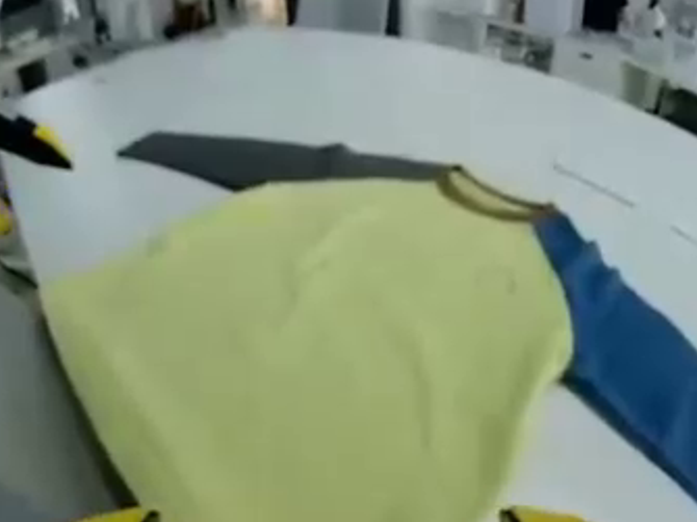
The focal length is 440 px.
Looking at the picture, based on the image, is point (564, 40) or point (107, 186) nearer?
point (107, 186)

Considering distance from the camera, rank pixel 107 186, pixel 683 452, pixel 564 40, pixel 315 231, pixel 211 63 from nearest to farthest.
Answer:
pixel 683 452 → pixel 315 231 → pixel 107 186 → pixel 211 63 → pixel 564 40

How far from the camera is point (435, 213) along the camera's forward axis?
1.399 ft

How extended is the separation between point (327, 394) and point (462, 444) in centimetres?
8.6

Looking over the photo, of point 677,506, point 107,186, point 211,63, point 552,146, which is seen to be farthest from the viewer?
point 211,63

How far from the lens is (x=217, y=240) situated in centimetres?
39.1

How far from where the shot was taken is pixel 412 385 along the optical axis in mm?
263

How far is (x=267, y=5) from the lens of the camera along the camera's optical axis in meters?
5.07

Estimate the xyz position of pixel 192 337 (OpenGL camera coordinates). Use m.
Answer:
(-0.110, -0.053, -0.295)

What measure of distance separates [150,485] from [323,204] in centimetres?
30.5

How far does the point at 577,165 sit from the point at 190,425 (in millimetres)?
565

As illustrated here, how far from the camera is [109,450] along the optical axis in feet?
0.71

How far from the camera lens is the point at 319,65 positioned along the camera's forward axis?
0.99 m

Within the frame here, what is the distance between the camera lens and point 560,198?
0.47 metres

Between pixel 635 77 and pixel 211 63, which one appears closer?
pixel 211 63

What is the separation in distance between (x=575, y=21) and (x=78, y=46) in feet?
16.82

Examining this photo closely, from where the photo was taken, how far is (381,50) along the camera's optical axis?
1.14 meters

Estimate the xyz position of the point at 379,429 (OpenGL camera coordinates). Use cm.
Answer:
(1.8, -9.5, -23.8)

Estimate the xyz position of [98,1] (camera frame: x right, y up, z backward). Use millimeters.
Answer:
(-3047, 3448, -4248)

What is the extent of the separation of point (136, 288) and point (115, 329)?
49 mm

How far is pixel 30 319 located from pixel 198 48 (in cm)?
136.9

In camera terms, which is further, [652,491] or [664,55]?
[664,55]

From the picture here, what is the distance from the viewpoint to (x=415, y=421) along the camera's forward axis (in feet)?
0.79
